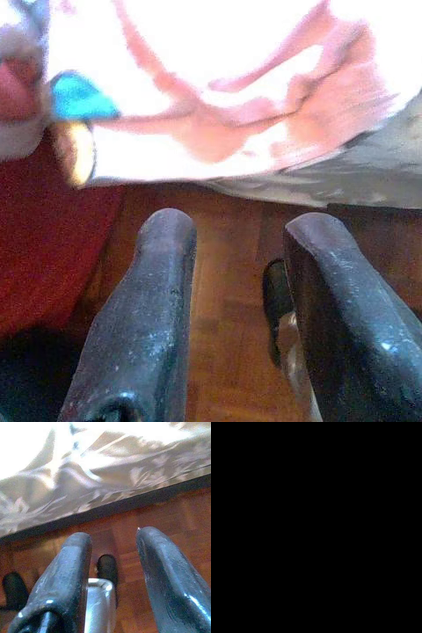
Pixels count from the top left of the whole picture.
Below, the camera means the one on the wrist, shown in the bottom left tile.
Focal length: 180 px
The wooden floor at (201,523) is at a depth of 66cm.
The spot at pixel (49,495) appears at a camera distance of 33cm.
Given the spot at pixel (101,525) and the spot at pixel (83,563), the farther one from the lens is the spot at pixel (101,525).
